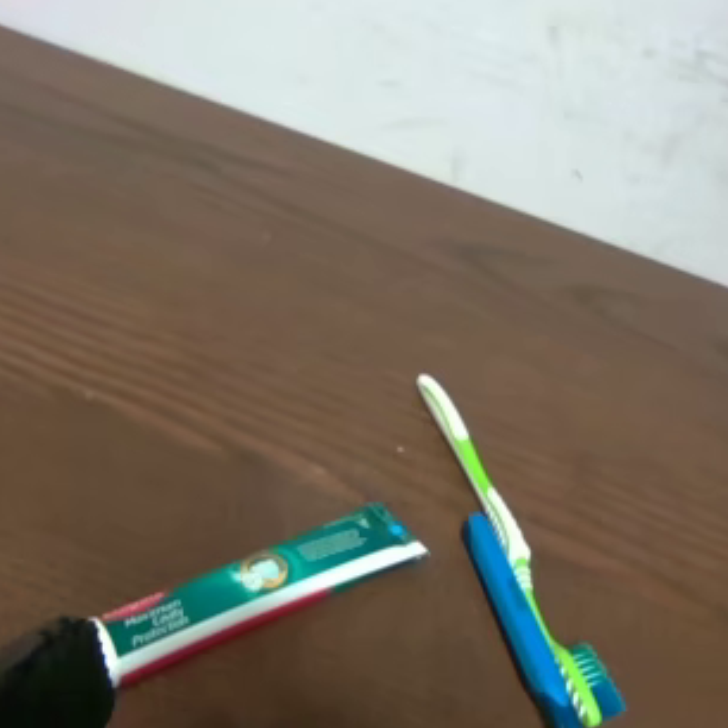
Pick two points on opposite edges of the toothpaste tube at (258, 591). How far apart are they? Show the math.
Real size ≈ 2.1 cm
Edges: (245, 559), (270, 618)
Size in the image = √((270 − 245)² + (618 − 559)²) = 64 px
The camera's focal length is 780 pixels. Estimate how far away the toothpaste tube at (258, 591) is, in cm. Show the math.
Depth = focal length × real size / size in the image = 780 × 2.1 / 64 = 25.6 cm
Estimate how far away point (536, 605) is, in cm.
30.7
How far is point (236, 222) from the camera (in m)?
0.465
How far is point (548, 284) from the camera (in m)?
0.523
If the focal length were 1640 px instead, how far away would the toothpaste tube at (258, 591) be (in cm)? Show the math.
Depth = focal length × real size / size in the image = 1640 × 2.1 / 64 = 53.8 cm
